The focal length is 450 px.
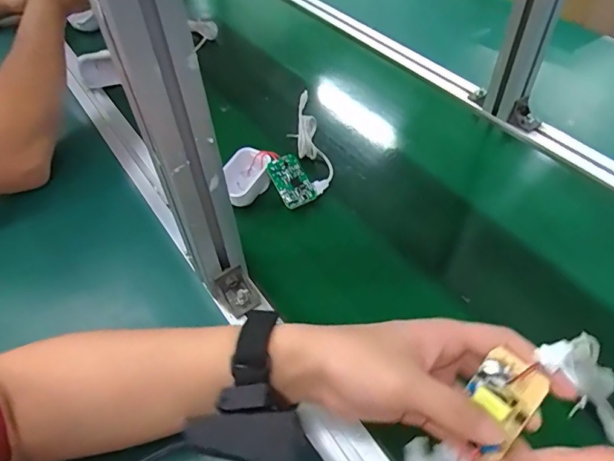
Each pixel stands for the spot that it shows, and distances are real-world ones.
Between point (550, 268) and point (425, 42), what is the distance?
0.833 meters

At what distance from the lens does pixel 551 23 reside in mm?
509

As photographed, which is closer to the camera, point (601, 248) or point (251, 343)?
point (251, 343)

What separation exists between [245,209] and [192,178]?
7.23 inches

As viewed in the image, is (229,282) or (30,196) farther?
(30,196)

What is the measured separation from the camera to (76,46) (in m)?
0.664

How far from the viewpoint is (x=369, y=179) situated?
560mm

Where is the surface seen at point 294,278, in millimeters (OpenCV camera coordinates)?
(-14, 53, 499)

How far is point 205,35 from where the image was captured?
2.544 ft

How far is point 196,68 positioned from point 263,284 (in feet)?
0.817

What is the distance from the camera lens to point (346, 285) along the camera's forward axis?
537 millimetres

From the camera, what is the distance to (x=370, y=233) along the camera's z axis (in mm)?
551

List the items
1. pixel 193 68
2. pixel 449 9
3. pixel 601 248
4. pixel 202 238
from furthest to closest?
pixel 449 9 → pixel 601 248 → pixel 202 238 → pixel 193 68

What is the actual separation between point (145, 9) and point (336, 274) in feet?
1.169

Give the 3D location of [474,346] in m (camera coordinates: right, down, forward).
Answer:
(0.107, 0.074, 0.285)

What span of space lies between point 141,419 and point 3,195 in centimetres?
38.6

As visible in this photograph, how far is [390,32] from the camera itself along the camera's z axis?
1239mm

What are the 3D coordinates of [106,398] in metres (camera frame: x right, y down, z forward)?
(-0.134, 0.112, 0.302)

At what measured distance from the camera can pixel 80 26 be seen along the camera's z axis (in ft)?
2.694

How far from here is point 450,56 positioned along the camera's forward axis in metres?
1.217

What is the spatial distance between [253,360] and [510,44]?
0.483 metres

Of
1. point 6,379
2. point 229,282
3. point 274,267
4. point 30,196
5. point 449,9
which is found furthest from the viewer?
point 449,9
